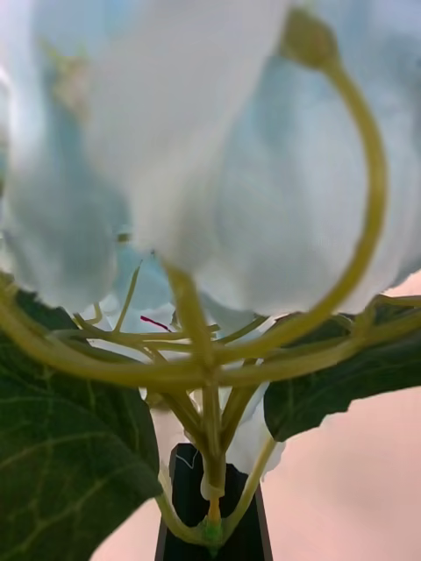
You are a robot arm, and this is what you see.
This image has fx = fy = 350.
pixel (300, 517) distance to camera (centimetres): 18.2
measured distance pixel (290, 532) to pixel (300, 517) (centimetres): 1.1
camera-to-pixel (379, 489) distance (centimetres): 16.3
